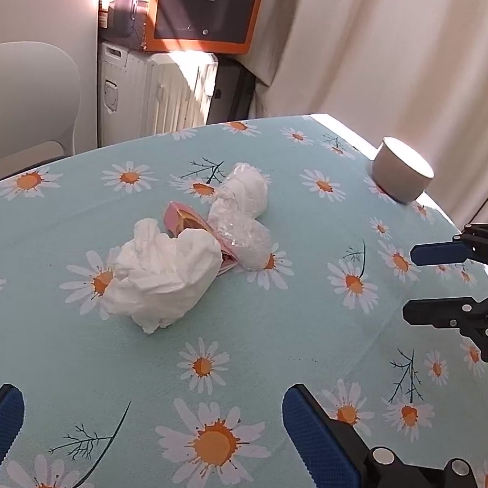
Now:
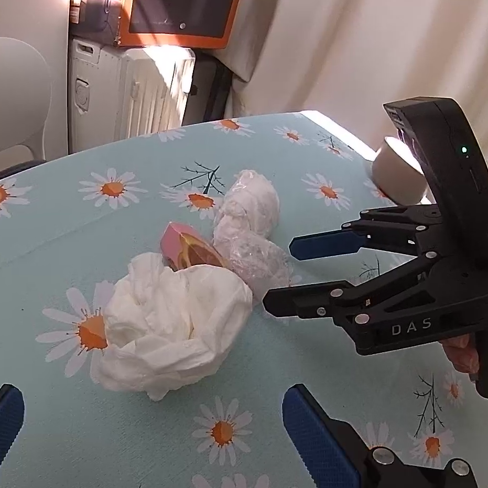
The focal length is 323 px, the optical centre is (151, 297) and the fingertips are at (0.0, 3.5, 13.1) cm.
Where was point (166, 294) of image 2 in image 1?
[159, 248]
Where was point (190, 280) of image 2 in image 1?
[179, 240]
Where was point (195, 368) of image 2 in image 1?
[171, 293]
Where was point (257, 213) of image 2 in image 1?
[244, 197]
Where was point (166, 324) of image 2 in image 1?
[156, 268]
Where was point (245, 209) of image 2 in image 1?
[234, 193]
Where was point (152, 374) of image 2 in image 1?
[140, 297]
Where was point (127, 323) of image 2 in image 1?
[128, 268]
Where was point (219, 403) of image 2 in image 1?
[201, 343]
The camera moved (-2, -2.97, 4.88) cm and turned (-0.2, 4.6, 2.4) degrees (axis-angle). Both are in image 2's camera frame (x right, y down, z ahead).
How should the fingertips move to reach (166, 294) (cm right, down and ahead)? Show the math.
In image 1: (159, 248)
Lens distortion: small
Corrected for the turn = (159, 248) rotated by (0.2, -4.6, -2.4) degrees = (131, 247)
Parallax in y = 247 - 294 = -47 px
Pixels from centre = 247 - 297 = -50 px
Depth = (focal length * move down - pixels from centre * move ahead) / parallax = (323 * (-2.97) - (-50) * 4.88) / (-47) = (-959.31 - (-244)) / (-47) = -715.31 / (-47) = 15.2 cm
Right of the camera = (x - centre x) * depth / focal length = (166 - 151) * 15.2 / 323 = 0.7 cm
Down from the camera = (y - centre y) * depth / focal length = (294 - 297) * 15.2 / 323 = -0.1 cm
From the fingertips = (right, down, depth) - fingertips = (0.7, -0.1, 15.2) - (0.0, 3.5, 13.1) = (0.7, -3.6, 2.1) cm
Is that point where the fingertips would close? no
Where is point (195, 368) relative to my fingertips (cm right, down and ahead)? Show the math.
In image 1: (171, 293)
Lens distortion: small
Corrected for the turn = (171, 293) rotated by (0.2, -4.6, -2.4) degrees = (145, 292)
Parallax in y = 292 - 368 = -76 px
Pixels from centre = 292 - 297 = -5 px
Depth = (focal length * move down - pixels from centre * move ahead) / parallax = (323 * (-2.97) - (-5) * 4.88) / (-76) = (-959.31 - (-24.4)) / (-76) = -934.91 / (-76) = 12.3 cm
Right of the camera = (x - centre x) * depth / focal length = (195 - 151) * 12.3 / 323 = 1.7 cm
Down from the camera = (y - centre y) * depth / focal length = (368 - 297) * 12.3 / 323 = 2.7 cm
From the fingertips = (right, down, depth) - fingertips = (1.7, 2.7, 12.3) - (0.0, 3.5, 13.1) = (1.7, -0.8, -0.8) cm
Is that point where the fingertips would close? yes
